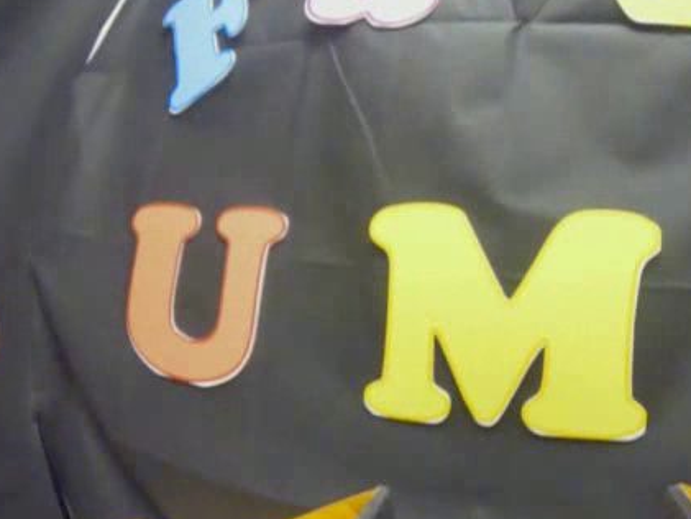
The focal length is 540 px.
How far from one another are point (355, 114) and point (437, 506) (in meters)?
0.597

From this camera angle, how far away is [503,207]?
2.032ft

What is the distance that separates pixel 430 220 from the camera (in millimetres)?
658

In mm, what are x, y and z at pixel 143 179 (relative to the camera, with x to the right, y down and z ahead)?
(-335, -147, 830)

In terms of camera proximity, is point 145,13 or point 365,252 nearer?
point 365,252

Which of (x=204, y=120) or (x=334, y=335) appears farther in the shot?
(x=204, y=120)

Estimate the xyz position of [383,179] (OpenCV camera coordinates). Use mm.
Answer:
(46, -117, 696)

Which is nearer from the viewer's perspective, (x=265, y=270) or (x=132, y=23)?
(x=265, y=270)

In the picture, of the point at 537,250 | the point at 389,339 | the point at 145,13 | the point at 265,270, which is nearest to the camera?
the point at 537,250

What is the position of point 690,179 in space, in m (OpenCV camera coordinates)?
(0.387, -0.116, 0.526)

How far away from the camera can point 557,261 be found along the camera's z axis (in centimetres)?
58.0

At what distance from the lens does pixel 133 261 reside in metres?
0.811

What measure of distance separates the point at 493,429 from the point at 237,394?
0.359m

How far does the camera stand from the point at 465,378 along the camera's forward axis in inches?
24.27

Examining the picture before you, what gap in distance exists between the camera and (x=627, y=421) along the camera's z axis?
517mm

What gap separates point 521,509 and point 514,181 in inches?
17.87

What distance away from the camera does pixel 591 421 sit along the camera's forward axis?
538 mm

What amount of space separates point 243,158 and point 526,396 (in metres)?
0.538

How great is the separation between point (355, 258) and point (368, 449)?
278 mm

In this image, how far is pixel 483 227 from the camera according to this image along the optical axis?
2.060 feet

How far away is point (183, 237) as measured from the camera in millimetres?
786

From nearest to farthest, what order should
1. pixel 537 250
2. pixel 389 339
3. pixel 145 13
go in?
pixel 537 250 → pixel 389 339 → pixel 145 13

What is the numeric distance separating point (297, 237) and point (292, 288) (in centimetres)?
7.7
